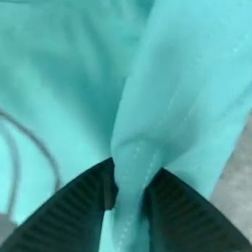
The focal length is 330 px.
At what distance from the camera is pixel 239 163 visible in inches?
5.98

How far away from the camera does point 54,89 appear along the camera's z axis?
134mm

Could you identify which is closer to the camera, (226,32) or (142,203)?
(226,32)

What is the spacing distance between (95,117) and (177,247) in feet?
0.218

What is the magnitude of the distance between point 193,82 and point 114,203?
0.053 metres

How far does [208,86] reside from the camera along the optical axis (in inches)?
4.37

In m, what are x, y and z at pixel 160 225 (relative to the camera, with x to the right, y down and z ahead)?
(0.010, 0.029, 0.097)

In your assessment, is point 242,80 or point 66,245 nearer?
point 66,245

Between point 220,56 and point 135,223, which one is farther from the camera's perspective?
point 135,223

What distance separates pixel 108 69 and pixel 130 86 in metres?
0.024

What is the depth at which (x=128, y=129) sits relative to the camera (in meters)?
0.117

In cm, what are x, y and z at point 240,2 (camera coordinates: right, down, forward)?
(3.6, -3.9, 10.0)

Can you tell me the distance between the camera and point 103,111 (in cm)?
13.6

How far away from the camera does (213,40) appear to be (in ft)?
0.341

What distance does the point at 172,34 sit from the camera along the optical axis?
105 millimetres

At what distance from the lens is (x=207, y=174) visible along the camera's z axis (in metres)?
0.135

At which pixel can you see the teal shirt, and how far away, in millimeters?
(203,68), 108 millimeters

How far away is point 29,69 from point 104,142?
42 mm
